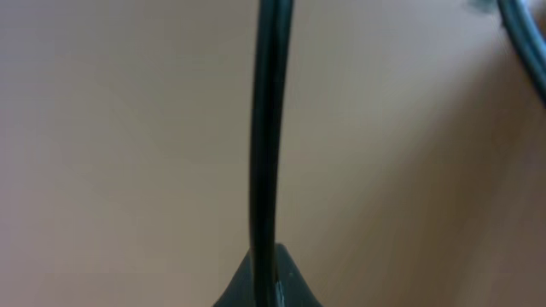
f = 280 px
point column 136, row 34 distance from viewpoint - 22.4 cm
